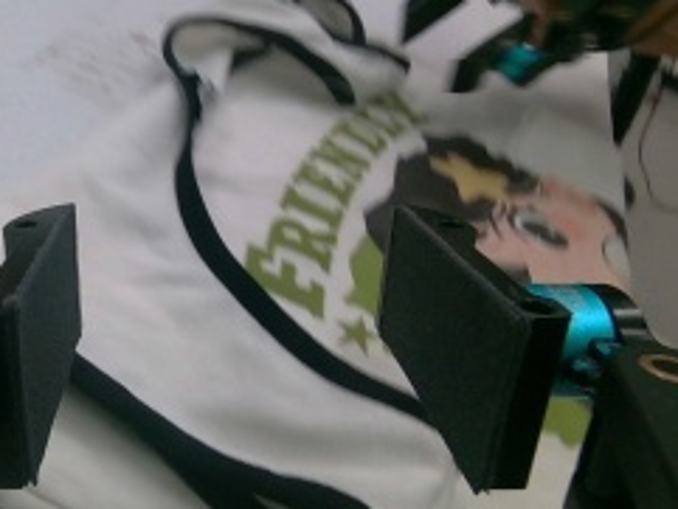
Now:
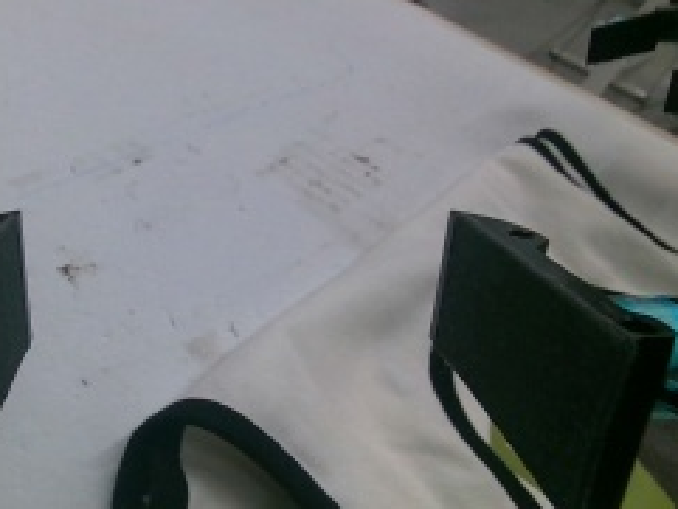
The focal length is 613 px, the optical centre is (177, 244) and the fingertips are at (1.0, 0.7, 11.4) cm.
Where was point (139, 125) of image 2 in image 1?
out of view
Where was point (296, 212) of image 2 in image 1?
[62, 96]
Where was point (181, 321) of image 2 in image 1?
out of view
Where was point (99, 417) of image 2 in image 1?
out of view
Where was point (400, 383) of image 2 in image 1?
[149, 225]
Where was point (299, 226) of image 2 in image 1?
[63, 108]
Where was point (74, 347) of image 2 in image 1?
out of view
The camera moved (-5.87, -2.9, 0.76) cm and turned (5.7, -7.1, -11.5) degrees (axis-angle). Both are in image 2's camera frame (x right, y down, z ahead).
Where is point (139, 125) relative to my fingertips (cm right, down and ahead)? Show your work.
Match in image 1: out of view, so can't triangulate
Depth by eye: about 28.8 cm
Right of the camera = (x - centre x) * depth / focal length = (139 - 177) * 28.8 / 613 = -1.8 cm
Down from the camera = (y - centre y) * depth / focal length = (125 - 244) * 28.8 / 613 = -5.6 cm
Offset = (right, down, depth) - fingertips = (-1.8, -5.6, 28.8) - (1.0, 0.7, 11.4) = (-2.8, -6.3, 17.4) cm
Between the fingers? no
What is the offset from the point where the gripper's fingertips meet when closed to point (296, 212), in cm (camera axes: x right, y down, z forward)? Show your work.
Match in image 1: (62, 96)
Lens distortion: small
With the camera's turn undone = (62, 96) rotated by (-5.7, 7.1, 11.5) degrees = (165, 149)
Parallax in x = 165 - 296 = -131 px
Pixels from centre = 165 - 177 = -12 px
Depth = (focal length * move right - pixels from centre * move ahead) / parallax = (613 * (-5.87) - (-12) * 0.76) / (-131) = (-3598.31 - (-9.12)) / (-131) = -3589.19 / (-131) = 27.4 cm
Right of the camera = (x - centre x) * depth / focal length = (296 - 177) * 27.4 / 613 = 5.3 cm
Down from the camera = (y - centre y) * depth / focal length = (212 - 244) * 27.4 / 613 = -1.4 cm
Offset = (right, down, depth) - fingertips = (5.3, -1.4, 27.4) - (1.0, 0.7, 11.4) = (4.3, -2.1, 16.0) cm
Between the fingers? no
